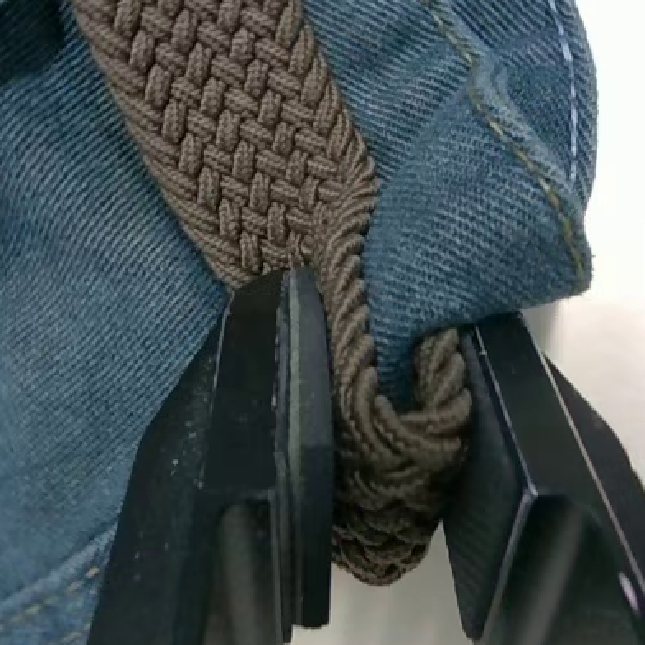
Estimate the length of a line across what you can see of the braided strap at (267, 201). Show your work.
True size ~ 2.7 cm
Endpoints: (189, 236), (368, 158)
Size in pixels = sqrt((368 - 189)**2 + (236 - 158)**2) = 195 px
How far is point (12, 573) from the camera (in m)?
0.108
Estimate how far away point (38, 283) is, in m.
0.100
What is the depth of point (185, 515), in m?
0.057
